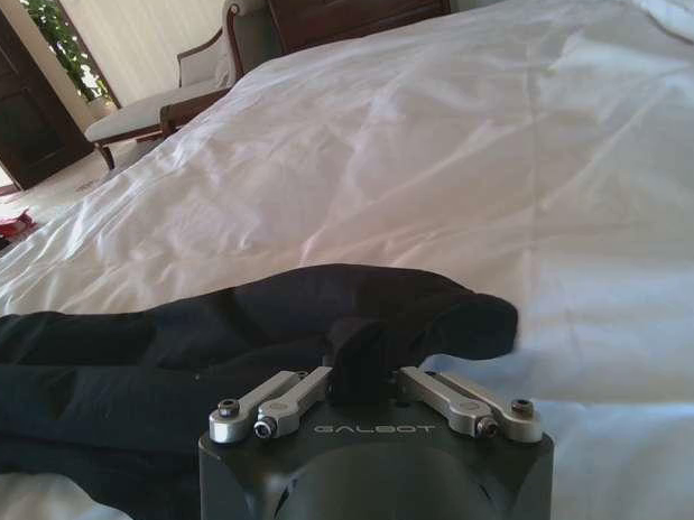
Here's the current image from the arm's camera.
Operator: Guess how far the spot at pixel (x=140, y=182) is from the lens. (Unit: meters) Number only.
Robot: 0.884
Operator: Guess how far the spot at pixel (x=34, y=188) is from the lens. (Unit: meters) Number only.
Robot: 4.217
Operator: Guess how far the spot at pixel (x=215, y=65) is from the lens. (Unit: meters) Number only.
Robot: 3.595
